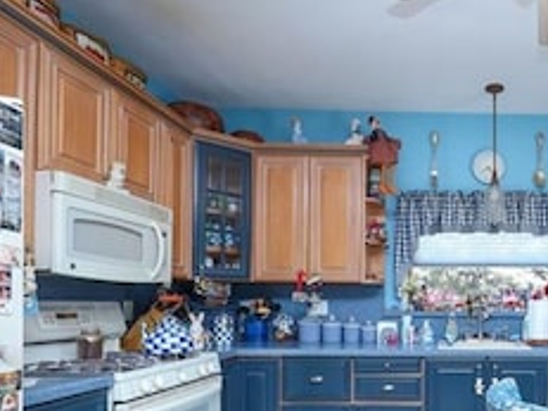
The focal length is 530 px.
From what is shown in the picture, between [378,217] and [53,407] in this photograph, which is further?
[378,217]

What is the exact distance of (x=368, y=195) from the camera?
375 cm

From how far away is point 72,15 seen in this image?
3.35m

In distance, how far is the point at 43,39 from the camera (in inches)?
107

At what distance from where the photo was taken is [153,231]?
3145 millimetres

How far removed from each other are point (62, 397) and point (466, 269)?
8.75 feet

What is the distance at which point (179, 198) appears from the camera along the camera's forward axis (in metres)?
3.61

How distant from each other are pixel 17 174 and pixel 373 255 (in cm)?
255

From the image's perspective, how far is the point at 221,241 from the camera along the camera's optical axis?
3.75 meters

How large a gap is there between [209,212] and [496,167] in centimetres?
198

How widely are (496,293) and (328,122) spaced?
1.78 m

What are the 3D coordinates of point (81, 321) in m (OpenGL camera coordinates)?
(-0.90, -0.64, -3.12)

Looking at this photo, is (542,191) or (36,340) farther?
(542,191)

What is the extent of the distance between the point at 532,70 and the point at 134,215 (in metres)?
2.34

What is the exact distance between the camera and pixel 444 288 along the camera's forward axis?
3.73m

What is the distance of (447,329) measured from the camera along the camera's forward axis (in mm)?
3618

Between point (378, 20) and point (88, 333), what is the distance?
2.10 metres

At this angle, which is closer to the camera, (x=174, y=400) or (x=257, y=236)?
(x=174, y=400)

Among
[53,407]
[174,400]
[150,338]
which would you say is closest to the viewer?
[53,407]

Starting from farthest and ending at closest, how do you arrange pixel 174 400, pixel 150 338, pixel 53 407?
pixel 150 338 → pixel 174 400 → pixel 53 407

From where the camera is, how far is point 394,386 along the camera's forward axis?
3114mm

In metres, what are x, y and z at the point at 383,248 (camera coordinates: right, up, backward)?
(0.81, -0.31, -3.85)

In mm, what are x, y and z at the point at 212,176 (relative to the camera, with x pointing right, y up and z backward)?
(-303, 139, -3759)
